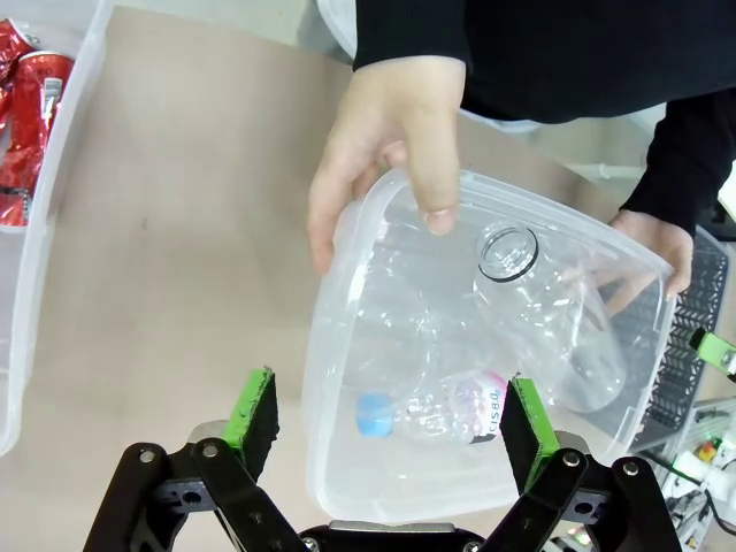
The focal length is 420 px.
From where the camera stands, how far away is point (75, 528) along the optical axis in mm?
297

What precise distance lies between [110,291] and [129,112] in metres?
0.148

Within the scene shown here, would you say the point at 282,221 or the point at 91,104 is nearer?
the point at 91,104

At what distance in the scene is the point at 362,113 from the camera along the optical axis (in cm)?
22.5

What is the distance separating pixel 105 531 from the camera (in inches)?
2.70

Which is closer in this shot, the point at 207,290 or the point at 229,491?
the point at 229,491

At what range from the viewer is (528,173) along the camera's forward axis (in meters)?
0.419

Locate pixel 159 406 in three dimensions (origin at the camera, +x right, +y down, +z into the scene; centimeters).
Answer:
(-17.9, 10.9, 33.4)

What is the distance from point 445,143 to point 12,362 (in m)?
0.368

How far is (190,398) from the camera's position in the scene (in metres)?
0.348

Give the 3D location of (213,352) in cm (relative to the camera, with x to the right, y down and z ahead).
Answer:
(-13.1, 6.1, 35.6)

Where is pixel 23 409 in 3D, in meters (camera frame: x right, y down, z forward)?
(-0.293, 0.109, 0.268)

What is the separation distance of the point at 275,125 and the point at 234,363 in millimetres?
219

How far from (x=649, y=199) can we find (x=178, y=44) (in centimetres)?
50.1

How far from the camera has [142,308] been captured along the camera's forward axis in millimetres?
317

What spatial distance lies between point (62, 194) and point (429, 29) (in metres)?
0.292

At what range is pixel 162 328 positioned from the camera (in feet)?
1.079

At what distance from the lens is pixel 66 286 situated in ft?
0.919

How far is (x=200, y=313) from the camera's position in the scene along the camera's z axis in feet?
1.132

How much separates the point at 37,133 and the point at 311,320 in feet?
0.990

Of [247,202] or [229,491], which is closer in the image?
[229,491]
